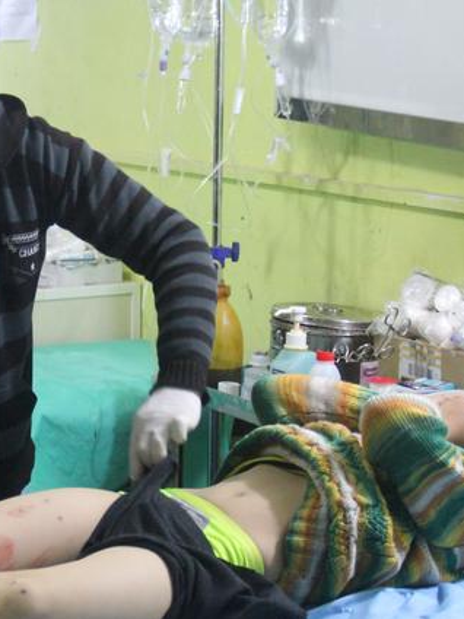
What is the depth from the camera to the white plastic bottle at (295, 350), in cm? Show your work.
Edge pixels: (294, 321), (294, 373)
Real size across the view ~ 10.6 cm
Size in the image = 373 - 321 = 52 px
Focal length ~ 1280 px
Distance = focal length * real size / size in the image = 1280 * 10.6 / 52 = 260.9 cm
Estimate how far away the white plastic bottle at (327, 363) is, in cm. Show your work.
Edge pixels: (310, 373), (340, 373)
Real size across the view ~ 6.0 cm
Size in the image = 340 - 310 = 30 px
Distance = focal length * real size / size in the image = 1280 * 6.0 / 30 = 256.0 cm
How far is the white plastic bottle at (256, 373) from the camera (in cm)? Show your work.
Edge pixels: (267, 352), (241, 397)
Real size across the view ~ 11.2 cm
Size in the image = sqrt((267 - 241)**2 + (397 - 352)**2) = 52 px
Distance = focal length * real size / size in the image = 1280 * 11.2 / 52 = 275.7 cm
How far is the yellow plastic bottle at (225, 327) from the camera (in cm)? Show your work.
Edge pixels: (224, 280), (213, 386)
Real size across the view ~ 23.5 cm
Size in the image = sqrt((224 - 213)**2 + (386 - 280)**2) = 107 px
Distance = focal length * real size / size in the image = 1280 * 23.5 / 107 = 281.1 cm
